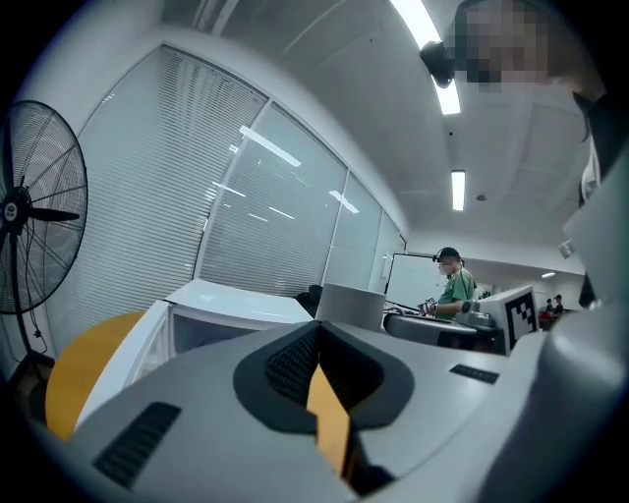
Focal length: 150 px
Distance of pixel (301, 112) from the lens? The camera is 42 in from pixel (301, 112).
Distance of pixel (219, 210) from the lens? The camera is 32 in from pixel (219, 210).
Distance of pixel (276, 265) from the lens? The camera is 44 in from pixel (276, 265).
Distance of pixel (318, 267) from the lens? The camera is 56 in from pixel (318, 267).
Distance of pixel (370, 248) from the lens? The camera is 83 in from pixel (370, 248).
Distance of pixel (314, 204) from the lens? The camera is 52 in from pixel (314, 204).
